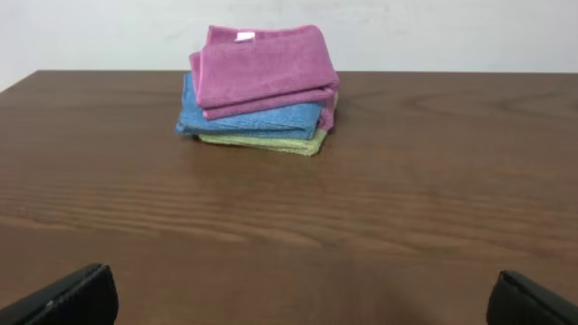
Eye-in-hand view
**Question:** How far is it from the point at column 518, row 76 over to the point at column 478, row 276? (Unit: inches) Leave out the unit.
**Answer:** 15.2

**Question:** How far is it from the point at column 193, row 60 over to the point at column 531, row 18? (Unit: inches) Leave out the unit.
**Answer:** 18.4

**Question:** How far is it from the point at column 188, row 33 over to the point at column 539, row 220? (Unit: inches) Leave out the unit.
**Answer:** 21.7

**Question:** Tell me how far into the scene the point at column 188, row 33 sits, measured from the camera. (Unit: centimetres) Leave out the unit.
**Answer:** 64.8

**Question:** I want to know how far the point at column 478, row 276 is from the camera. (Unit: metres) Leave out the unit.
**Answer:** 0.292

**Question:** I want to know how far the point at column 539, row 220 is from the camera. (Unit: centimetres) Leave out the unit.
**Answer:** 33.2

